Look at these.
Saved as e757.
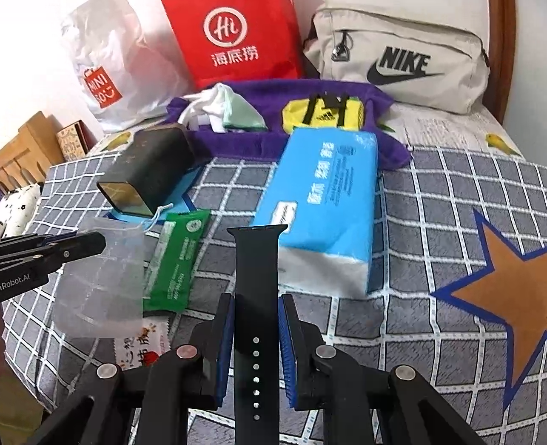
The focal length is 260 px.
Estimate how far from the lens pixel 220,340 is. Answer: around 8.3 cm
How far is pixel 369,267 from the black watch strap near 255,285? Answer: around 8.1 cm
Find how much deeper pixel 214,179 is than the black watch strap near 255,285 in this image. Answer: around 19.6 cm
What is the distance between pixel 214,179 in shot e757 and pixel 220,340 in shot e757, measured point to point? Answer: around 26.1 cm
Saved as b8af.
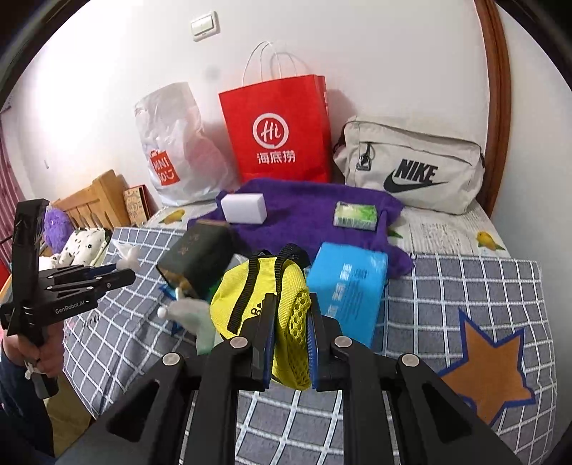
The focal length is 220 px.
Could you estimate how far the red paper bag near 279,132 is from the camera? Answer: around 44.2 cm
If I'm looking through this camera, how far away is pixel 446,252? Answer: around 30.8 cm
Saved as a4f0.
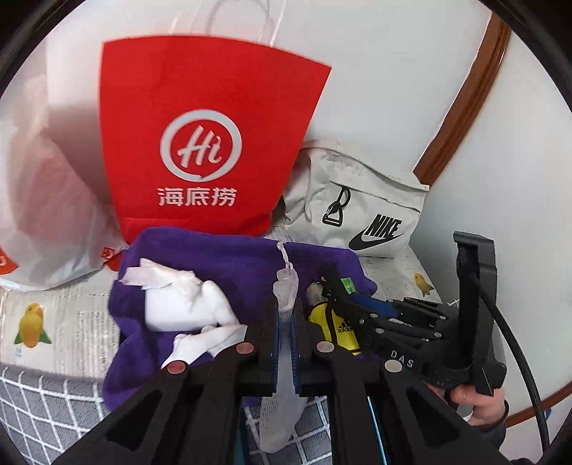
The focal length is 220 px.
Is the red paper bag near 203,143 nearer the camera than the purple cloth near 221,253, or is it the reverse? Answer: the red paper bag
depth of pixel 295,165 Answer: around 33.8 cm
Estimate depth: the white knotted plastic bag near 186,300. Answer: around 21.2 cm
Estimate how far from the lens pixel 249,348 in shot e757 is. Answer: around 10.8 cm
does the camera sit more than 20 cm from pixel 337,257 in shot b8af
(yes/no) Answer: yes
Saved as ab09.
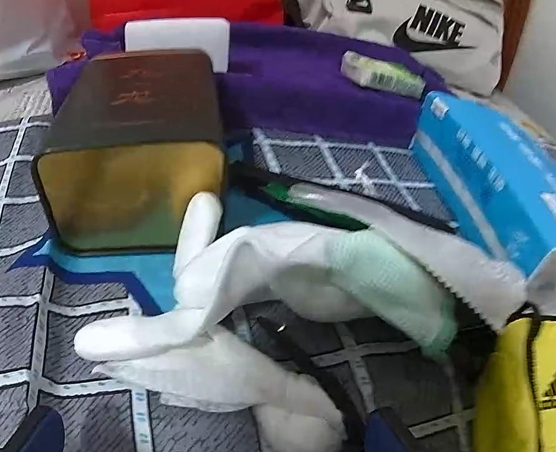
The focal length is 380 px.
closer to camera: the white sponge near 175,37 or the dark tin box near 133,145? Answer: the dark tin box
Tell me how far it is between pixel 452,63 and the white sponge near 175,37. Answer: around 38.5 cm
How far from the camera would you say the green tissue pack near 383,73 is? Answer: around 35.3 cm
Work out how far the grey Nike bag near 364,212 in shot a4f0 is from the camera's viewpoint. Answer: around 33.9 cm
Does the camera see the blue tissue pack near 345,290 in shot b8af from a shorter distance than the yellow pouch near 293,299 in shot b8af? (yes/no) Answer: no
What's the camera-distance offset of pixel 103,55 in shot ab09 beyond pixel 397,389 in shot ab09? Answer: around 6.9 cm
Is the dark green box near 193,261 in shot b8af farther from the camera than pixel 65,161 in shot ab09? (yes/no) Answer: yes
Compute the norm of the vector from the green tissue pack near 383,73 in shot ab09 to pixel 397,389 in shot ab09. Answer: around 30.9 cm
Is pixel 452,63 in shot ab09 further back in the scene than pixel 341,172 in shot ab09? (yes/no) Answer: yes
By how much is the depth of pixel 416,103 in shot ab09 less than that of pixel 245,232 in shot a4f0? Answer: 4.9 cm
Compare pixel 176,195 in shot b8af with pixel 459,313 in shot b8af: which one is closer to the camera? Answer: pixel 459,313 in shot b8af
